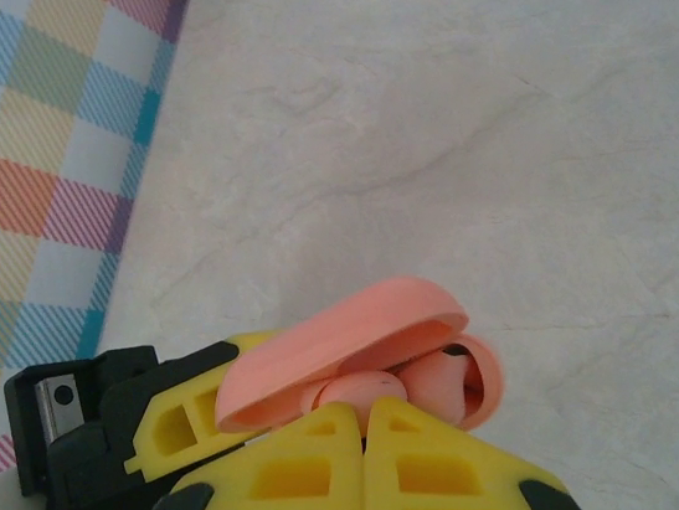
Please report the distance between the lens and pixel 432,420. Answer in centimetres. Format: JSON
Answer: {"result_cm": 8}
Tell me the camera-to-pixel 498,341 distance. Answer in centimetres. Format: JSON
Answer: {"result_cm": 35}
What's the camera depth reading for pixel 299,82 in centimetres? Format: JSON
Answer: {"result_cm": 53}
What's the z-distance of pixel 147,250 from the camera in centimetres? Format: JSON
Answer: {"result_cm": 64}
